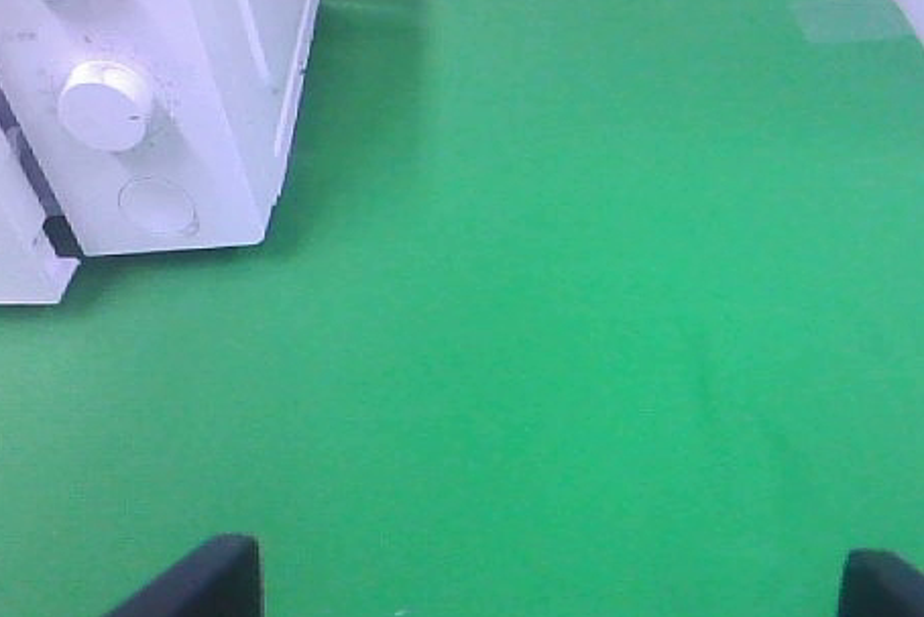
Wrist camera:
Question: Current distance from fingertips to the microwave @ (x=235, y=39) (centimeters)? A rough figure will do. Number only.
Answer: 43

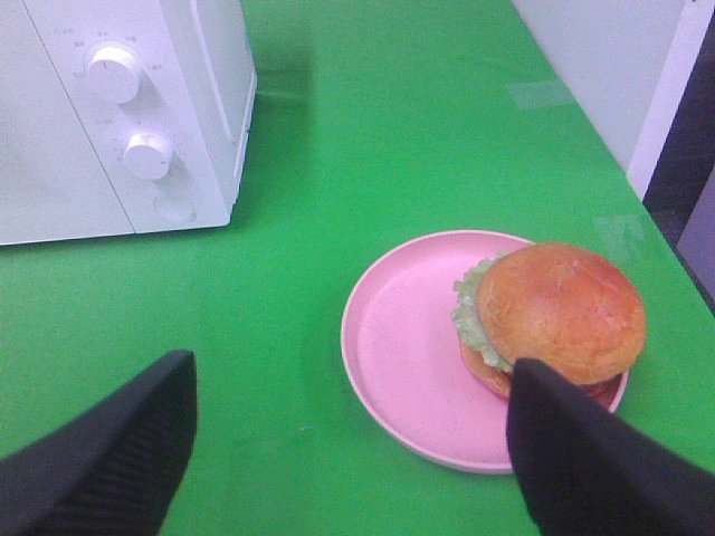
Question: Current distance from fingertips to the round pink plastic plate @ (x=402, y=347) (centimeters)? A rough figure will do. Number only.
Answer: 32

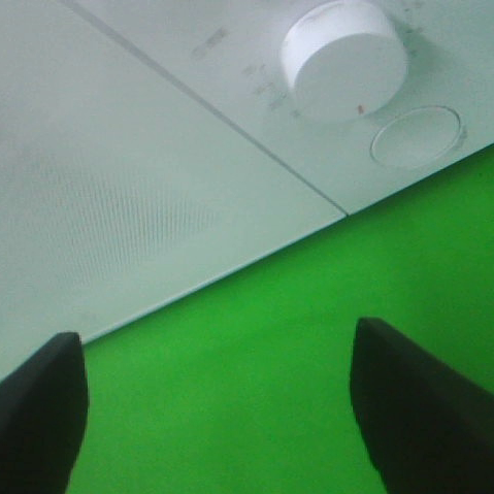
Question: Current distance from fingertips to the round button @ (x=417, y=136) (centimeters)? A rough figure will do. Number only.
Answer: 13

